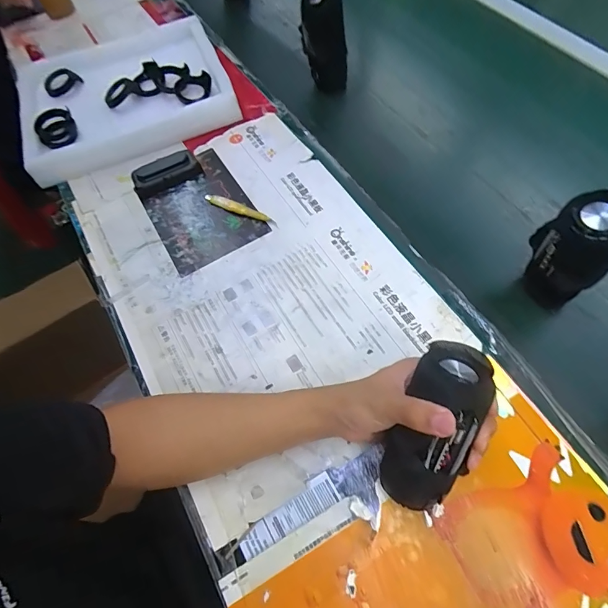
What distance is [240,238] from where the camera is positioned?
57.2 centimetres

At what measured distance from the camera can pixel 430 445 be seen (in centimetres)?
31.9

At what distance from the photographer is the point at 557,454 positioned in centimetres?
39.7

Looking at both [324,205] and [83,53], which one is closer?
[324,205]

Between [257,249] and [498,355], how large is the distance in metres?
0.345

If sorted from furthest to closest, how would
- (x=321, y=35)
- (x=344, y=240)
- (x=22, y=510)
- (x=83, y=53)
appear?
1. (x=83, y=53)
2. (x=321, y=35)
3. (x=344, y=240)
4. (x=22, y=510)

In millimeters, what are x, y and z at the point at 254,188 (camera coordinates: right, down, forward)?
(-76, -179, 612)

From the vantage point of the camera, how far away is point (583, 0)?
1147 mm

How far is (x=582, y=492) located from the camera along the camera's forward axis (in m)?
0.378

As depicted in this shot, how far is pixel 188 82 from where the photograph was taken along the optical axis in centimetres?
71.2

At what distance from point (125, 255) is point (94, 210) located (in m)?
0.115

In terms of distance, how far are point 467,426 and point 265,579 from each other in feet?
0.801

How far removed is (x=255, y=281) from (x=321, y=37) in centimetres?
43.7

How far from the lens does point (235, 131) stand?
68.3 cm

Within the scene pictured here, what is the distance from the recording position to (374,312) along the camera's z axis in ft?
1.614

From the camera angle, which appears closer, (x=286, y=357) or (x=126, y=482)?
(x=126, y=482)

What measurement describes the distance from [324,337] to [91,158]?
1.637 ft

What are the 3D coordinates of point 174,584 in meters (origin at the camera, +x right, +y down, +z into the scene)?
(-0.144, 0.310, 0.431)

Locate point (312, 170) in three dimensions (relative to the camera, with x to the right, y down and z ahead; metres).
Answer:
(0.014, -0.210, 0.620)

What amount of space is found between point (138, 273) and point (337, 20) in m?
0.508

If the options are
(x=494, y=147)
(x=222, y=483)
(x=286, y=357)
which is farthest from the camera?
(x=494, y=147)

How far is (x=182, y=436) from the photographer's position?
0.392m
